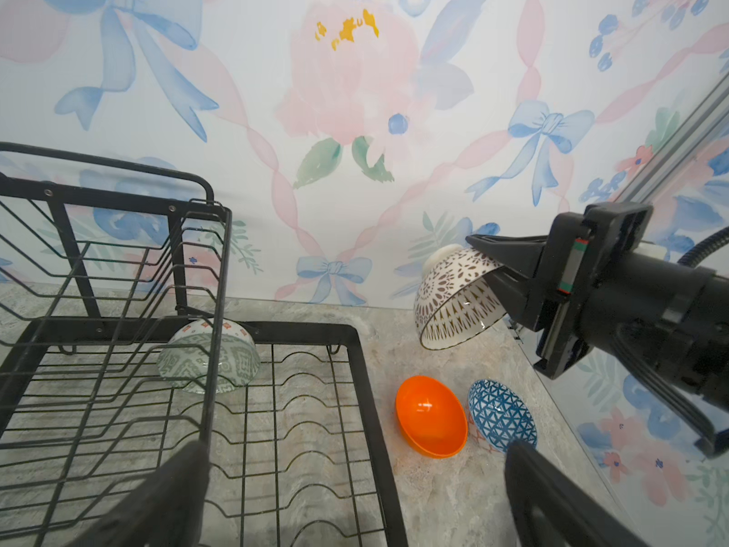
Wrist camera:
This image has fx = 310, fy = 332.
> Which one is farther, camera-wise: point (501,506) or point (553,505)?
point (501,506)
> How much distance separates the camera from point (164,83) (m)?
0.350
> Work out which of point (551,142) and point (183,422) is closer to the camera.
point (183,422)
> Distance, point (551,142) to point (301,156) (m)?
0.400
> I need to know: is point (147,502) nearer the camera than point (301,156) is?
yes
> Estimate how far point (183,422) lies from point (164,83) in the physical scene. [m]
0.374
